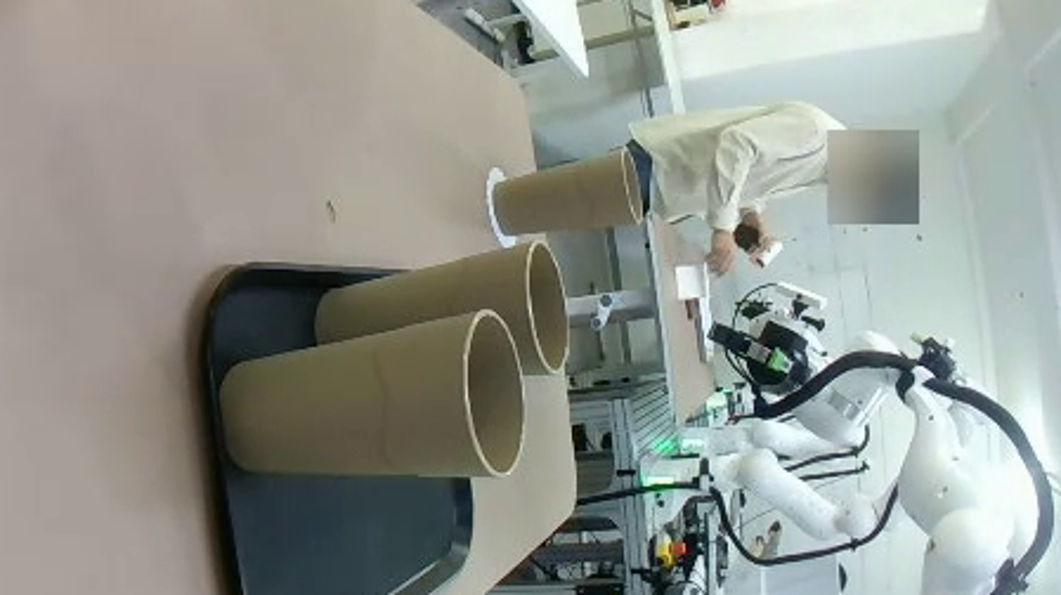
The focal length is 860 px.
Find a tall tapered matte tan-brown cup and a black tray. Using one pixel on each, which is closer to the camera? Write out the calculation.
Tall tapered matte tan-brown cup: pixel (421, 400), depth ≈ 41.0 cm
Black tray: pixel (332, 553), depth ≈ 56.9 cm
Compare the depths: 41.0 < 56.9
Closer to the camera: tall tapered matte tan-brown cup
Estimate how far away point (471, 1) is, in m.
1.45
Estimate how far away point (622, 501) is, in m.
2.45
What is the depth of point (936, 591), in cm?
85.3
